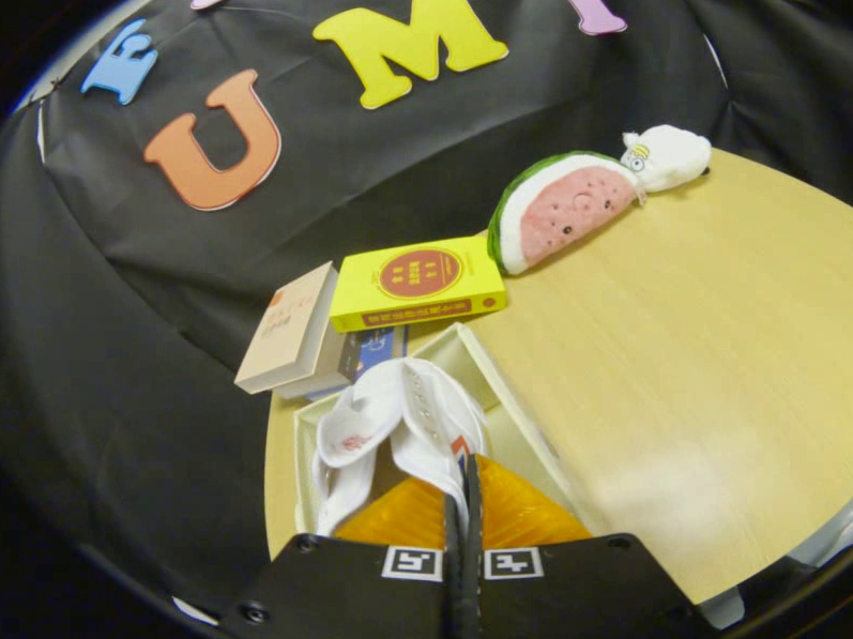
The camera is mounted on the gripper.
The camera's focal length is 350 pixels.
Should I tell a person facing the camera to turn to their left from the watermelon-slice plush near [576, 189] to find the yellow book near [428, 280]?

no

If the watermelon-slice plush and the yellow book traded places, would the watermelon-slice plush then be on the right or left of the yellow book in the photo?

left

